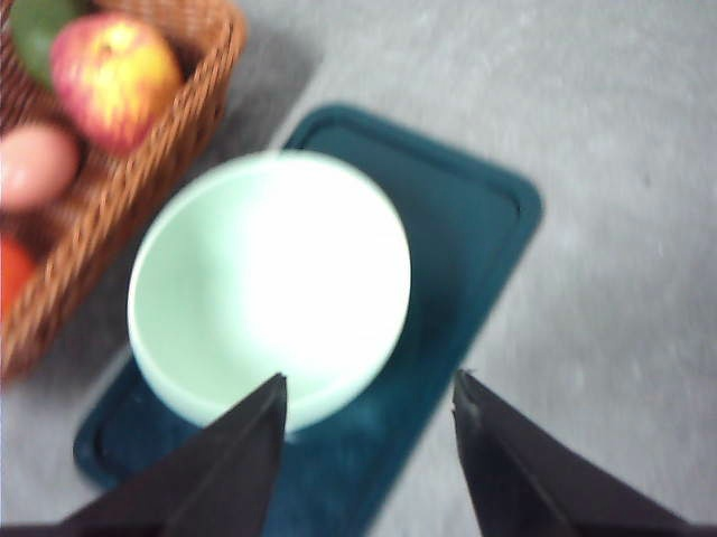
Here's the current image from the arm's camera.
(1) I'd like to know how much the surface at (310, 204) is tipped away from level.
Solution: 58 degrees
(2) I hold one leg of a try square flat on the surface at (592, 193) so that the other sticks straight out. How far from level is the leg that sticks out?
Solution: 90 degrees
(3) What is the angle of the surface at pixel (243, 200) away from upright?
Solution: 28 degrees
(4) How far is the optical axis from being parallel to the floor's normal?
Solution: 21 degrees
